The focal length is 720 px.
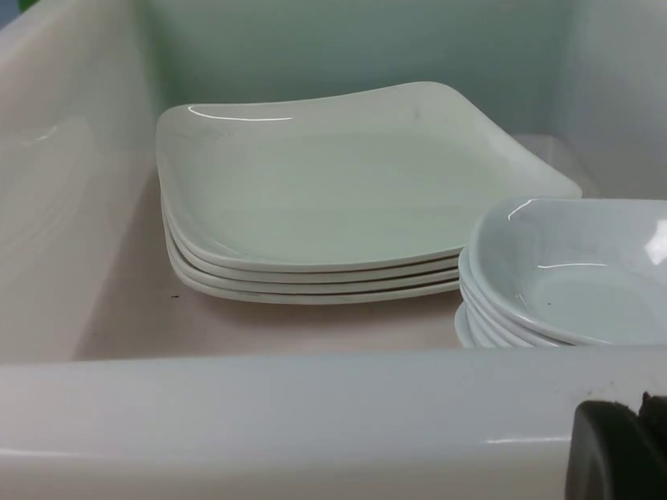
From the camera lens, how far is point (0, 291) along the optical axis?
319mm

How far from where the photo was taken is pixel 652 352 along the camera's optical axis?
0.137 meters

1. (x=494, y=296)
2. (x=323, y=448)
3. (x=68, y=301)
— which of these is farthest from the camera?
(x=68, y=301)

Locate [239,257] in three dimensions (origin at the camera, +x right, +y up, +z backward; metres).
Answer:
(-0.046, -0.004, -0.359)

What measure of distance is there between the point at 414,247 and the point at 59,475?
0.953ft

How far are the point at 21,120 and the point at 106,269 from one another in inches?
4.66

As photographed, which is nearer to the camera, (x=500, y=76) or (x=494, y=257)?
(x=494, y=257)

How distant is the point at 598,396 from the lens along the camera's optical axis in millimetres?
127

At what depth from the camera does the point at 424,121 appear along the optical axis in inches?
21.33

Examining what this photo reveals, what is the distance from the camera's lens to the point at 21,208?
13.57 inches

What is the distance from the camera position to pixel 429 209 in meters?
0.449

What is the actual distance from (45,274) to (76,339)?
0.044 m

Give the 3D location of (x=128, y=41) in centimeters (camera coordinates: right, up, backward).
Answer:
(-14.5, 14.8, -52.4)

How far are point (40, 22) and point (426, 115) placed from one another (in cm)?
27.3

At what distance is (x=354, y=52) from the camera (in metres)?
0.573

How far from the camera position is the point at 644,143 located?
0.457 meters

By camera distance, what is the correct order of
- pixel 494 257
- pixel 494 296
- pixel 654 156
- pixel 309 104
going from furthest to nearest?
pixel 309 104 > pixel 654 156 > pixel 494 257 > pixel 494 296

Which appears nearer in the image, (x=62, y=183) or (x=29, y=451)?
(x=29, y=451)

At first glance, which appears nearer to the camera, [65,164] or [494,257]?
[494,257]

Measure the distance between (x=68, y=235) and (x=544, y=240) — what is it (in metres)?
0.250

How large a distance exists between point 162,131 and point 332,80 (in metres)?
0.152

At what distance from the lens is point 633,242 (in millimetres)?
345

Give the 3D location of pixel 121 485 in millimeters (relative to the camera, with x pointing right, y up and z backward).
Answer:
(-36, -41, -125)
